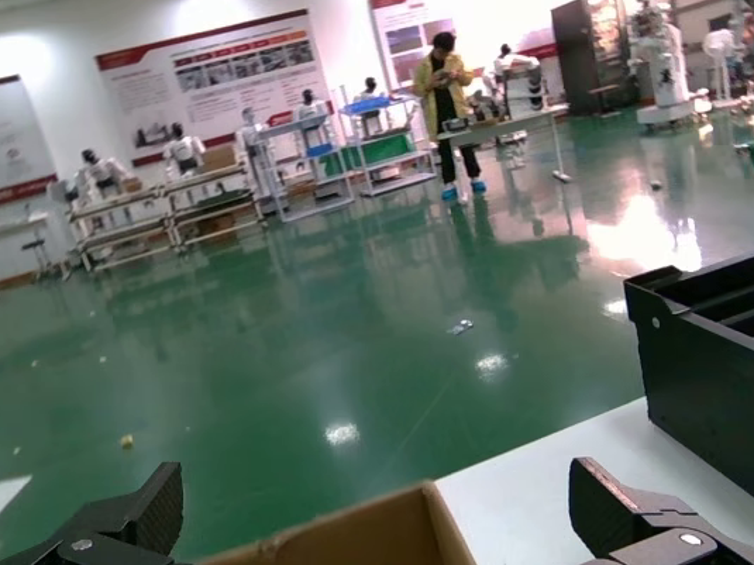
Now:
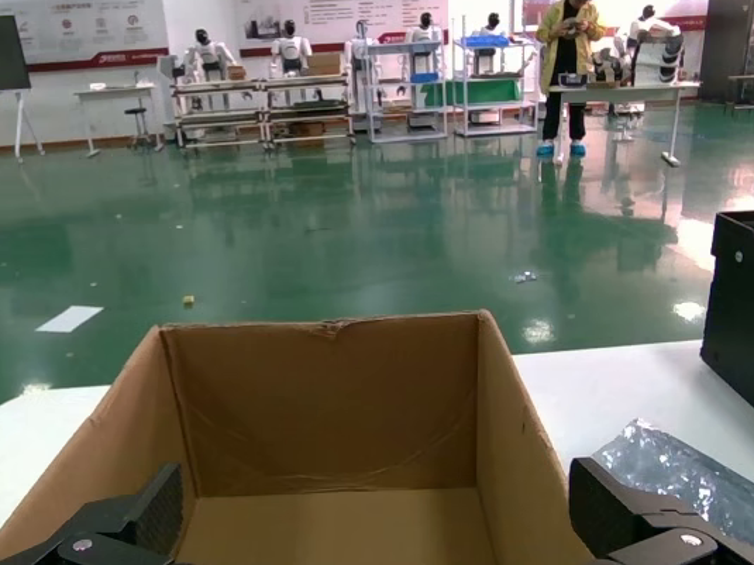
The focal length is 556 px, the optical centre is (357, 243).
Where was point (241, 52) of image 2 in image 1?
[133, 163]
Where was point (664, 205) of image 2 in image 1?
[568, 218]
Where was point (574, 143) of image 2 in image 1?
[473, 180]
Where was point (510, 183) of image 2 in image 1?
[426, 231]
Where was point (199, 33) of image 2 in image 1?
[85, 153]
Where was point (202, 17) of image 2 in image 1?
[85, 137]
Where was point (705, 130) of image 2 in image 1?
[583, 142]
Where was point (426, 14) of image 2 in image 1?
[307, 91]
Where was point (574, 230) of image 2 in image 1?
[495, 265]
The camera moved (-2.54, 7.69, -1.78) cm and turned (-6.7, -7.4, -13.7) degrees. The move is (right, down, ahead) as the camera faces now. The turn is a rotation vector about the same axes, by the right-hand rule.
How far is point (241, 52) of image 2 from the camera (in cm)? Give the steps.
Same point in image 1: (133, 163)
Lens distortion: small
Without the rotation = (133, 163) rotated by (6.7, 7.4, 13.7) degrees = (239, 58)
Parallax in y = 58 - 52 = 6 px, too small to triangulate
Depth: about 662.8 cm
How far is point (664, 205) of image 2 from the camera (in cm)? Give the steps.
Same point in image 1: (568, 218)
Lens distortion: small
Without the rotation = (568, 218) rotated by (6.7, 7.4, 13.7) degrees = (664, 213)
Parallax in y = 213 - 205 = 8 px, too small to triangulate
Depth: about 362.4 cm
